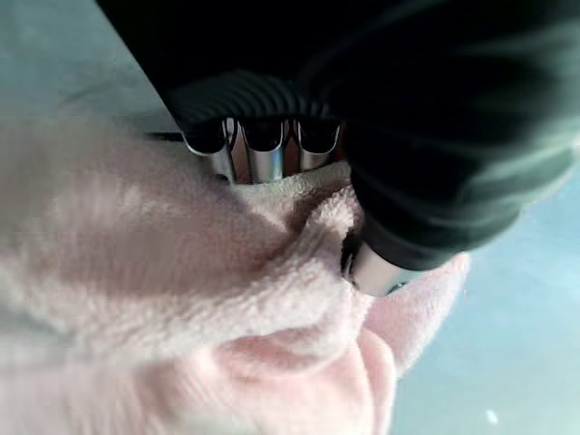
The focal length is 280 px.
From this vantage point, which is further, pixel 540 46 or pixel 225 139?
pixel 225 139

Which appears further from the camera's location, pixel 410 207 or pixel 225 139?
pixel 225 139

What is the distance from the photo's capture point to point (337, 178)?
12.2 cm

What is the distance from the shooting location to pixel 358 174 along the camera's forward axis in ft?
0.249

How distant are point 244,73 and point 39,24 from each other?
0.827 ft

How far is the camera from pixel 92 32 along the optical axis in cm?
20.6

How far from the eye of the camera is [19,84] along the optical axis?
0.672ft

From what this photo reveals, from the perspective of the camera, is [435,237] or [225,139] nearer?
[435,237]

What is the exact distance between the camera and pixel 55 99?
20.9 centimetres

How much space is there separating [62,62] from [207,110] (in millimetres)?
216

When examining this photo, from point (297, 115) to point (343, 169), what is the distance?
4.0 cm

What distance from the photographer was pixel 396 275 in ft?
0.353

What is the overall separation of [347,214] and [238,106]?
5.9 centimetres

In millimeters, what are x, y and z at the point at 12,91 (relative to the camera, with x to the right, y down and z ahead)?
(-208, -104, 204)

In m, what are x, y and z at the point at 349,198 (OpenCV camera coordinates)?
(0.022, -0.015, 0.116)

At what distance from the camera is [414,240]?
74 mm

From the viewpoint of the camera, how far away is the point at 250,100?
0.257 feet
